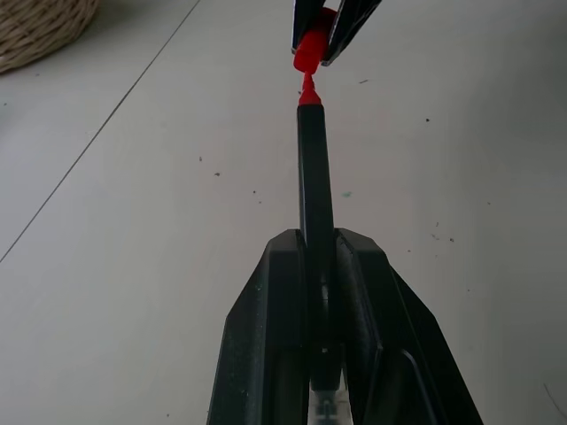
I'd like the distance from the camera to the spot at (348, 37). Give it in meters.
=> Looks like 0.111 meters.
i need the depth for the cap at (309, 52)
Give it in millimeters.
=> 110 millimeters or so.
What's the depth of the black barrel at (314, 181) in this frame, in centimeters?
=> 9.4 centimeters or so.
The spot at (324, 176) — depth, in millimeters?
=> I'd estimate 94 millimeters.
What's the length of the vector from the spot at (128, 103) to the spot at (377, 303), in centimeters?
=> That's roughly 24.5 centimeters.
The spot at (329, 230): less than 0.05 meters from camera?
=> Nope.
